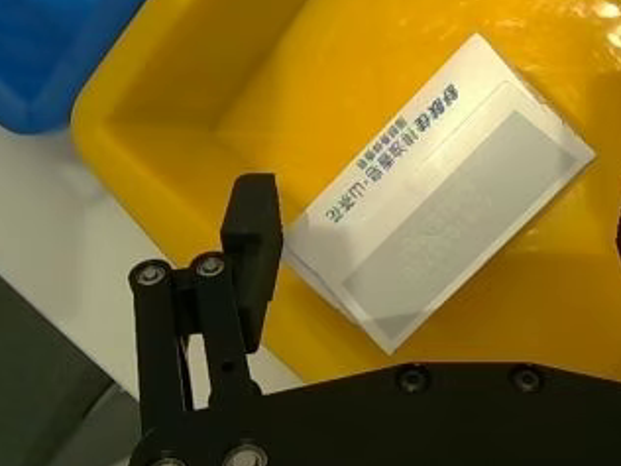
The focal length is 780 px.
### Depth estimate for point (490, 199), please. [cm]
approximately 14.4 centimeters

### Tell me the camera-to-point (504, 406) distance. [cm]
approximately 11.9 centimeters

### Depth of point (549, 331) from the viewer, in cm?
approximately 25.1 centimeters

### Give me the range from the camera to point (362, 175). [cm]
approximately 15.1 centimeters

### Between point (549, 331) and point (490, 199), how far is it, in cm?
approximately 12.2 centimeters

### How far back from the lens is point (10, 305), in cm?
approximately 120.0 centimeters

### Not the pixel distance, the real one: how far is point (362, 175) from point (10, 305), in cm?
approximately 114.6 centimeters

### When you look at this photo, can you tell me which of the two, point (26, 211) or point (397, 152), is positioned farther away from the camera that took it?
point (26, 211)

